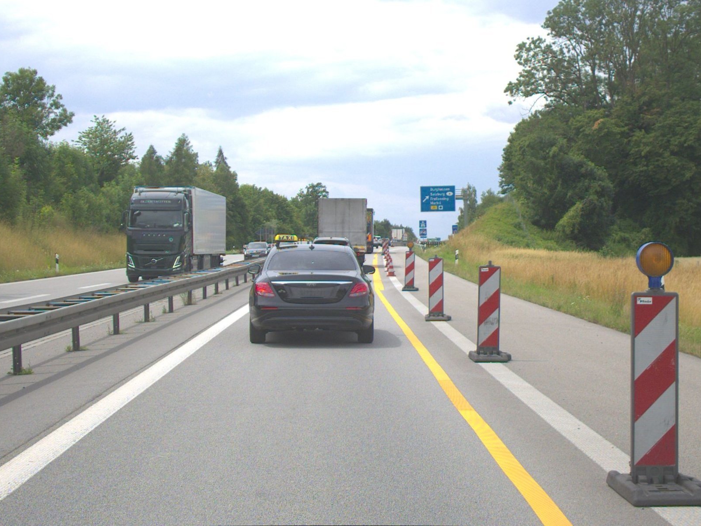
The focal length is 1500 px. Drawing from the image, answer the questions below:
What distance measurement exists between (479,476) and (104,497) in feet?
8.24

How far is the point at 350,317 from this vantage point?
20603 mm

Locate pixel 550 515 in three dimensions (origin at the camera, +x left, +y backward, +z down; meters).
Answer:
(-1.12, -8.45, 1.41)

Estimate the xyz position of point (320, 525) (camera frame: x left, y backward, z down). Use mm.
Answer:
(161, -8116, 1407)

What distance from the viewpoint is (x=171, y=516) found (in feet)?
27.2

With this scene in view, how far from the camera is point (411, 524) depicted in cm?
815

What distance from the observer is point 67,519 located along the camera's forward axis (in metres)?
8.17

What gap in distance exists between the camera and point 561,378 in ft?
54.8

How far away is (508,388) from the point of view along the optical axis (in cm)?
1548

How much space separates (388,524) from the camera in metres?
8.14

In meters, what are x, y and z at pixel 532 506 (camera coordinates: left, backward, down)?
(-1.05, -8.72, 1.40)

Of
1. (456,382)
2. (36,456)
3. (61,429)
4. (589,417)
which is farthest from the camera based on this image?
(456,382)

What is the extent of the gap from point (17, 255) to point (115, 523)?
68814mm

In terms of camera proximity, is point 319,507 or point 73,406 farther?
point 73,406

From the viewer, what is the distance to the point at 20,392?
16.0 metres

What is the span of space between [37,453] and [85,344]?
1191cm

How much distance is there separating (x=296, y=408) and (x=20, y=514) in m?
5.49

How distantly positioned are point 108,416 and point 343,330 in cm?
792

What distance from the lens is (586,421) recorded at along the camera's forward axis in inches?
500

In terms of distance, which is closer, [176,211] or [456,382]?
[456,382]

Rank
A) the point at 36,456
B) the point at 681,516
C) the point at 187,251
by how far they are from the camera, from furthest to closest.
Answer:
1. the point at 187,251
2. the point at 36,456
3. the point at 681,516

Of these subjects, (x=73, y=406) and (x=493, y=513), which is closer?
(x=493, y=513)

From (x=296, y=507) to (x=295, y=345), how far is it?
1323 centimetres
